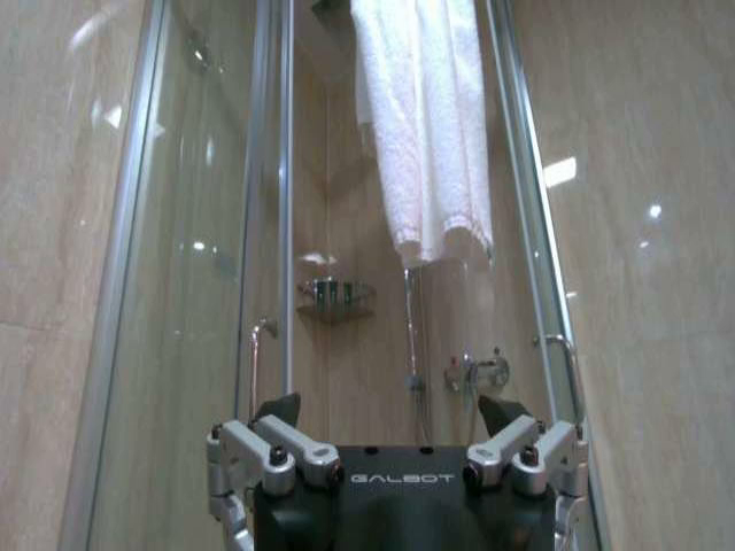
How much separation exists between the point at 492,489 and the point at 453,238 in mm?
407

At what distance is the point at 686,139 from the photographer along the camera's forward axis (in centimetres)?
107.0

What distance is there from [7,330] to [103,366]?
0.14 m

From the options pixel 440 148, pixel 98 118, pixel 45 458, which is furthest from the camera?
pixel 98 118

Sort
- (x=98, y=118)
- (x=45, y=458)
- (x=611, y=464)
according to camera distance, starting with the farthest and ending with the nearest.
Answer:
(x=611, y=464) → (x=98, y=118) → (x=45, y=458)

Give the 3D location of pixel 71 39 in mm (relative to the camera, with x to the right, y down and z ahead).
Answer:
(-651, -379, 796)

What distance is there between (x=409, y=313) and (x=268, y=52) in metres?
0.82

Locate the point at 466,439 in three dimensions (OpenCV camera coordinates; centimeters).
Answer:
(27.2, 36.2, 111.7)

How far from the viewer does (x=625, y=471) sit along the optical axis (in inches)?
37.77

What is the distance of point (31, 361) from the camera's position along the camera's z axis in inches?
25.25

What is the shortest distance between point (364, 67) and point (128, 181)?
1.973ft

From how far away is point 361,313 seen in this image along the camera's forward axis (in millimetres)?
1449

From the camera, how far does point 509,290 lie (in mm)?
1220

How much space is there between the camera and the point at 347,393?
1.41 meters

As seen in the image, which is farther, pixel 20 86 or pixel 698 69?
pixel 698 69

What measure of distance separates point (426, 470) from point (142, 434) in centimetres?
75.1

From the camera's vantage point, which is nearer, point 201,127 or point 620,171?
point 201,127

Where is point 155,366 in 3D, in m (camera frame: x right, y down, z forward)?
(-0.434, 0.133, 0.731)

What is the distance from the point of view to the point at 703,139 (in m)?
1.05

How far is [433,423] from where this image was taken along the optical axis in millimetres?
1230

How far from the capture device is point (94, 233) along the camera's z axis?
2.516 feet

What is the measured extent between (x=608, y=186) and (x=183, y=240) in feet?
3.87

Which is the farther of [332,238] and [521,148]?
[332,238]
